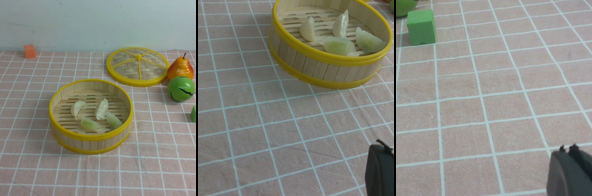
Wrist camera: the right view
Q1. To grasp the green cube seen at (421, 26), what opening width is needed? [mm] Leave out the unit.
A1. 37

